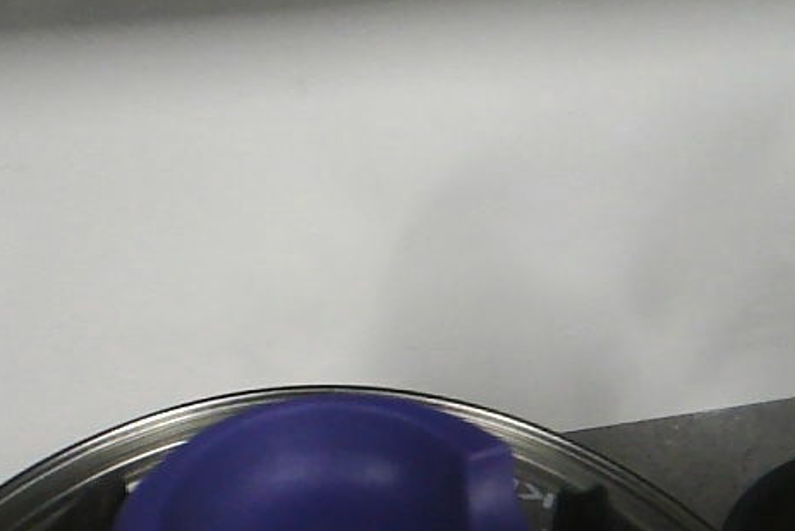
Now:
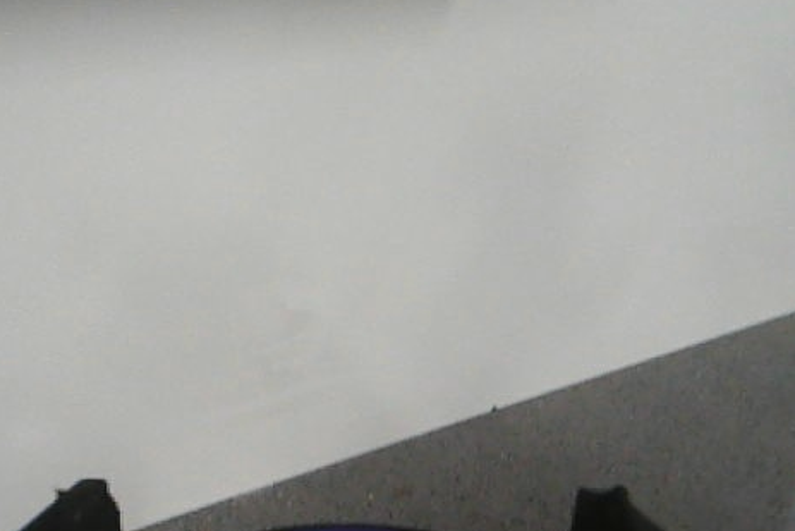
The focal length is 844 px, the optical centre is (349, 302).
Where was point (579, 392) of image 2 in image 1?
out of view
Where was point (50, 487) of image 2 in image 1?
[562, 390]
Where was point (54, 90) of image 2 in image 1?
[654, 77]
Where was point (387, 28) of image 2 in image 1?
out of view
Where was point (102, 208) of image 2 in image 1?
[662, 173]
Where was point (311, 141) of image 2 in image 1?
out of view
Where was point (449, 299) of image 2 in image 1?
out of view
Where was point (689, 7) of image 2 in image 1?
out of view
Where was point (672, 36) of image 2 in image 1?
out of view
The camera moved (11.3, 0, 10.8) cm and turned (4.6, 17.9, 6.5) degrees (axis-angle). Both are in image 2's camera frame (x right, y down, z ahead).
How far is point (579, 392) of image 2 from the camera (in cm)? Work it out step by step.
Match in image 1: out of view, so can't triangulate
Estimated depth ≈ 52.8 cm
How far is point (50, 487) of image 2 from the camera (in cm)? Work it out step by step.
Match in image 1: (562, 390)
Lens distortion: small
Without the rotation = (562, 390) rotated by (-4.6, -17.9, -6.5) degrees = (307, 446)
Parallax in x = 307 - 50 = 257 px
Pixels from centre = 307 - 349 = -42 px
Depth = (focal length * move right - pixels from centre * move ahead) / parallax = (844 * 11.3 - (-42) * 10.8) / 257 = (9537.2 - (-453.6)) / 257 = 9990.8 / 257 = 38.9 cm
